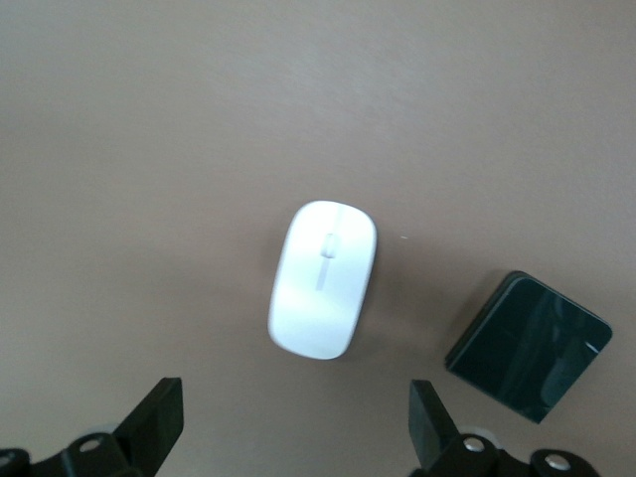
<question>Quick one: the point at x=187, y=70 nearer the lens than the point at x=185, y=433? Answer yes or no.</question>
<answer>Yes.</answer>
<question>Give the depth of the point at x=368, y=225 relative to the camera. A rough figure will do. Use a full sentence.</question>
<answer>From the viewpoint of this photo, the point at x=368, y=225 is 10 in away.</answer>
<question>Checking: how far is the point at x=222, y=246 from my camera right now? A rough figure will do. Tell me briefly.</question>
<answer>The point at x=222, y=246 sits 11 in from the camera.</answer>
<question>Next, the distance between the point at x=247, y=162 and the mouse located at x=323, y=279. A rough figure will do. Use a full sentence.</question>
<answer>The segment joining the point at x=247, y=162 and the mouse located at x=323, y=279 has a length of 4 in.</answer>
